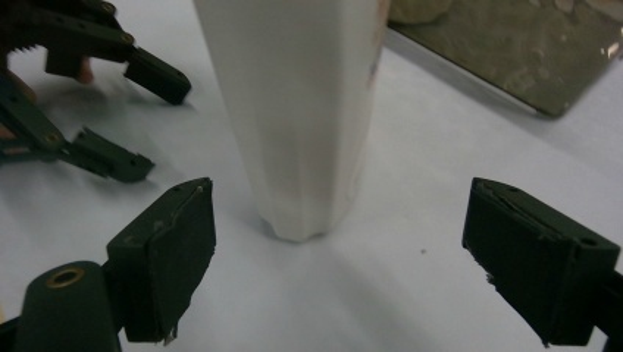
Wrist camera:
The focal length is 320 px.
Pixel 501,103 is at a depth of 22.0cm.
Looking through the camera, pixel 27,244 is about 17.3cm away.
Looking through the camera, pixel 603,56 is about 16.8cm away.
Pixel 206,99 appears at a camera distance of 23.2cm.
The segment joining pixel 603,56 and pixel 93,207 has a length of 29.4cm.
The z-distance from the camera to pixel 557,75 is 18.8cm.
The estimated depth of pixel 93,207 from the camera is 18.5cm.
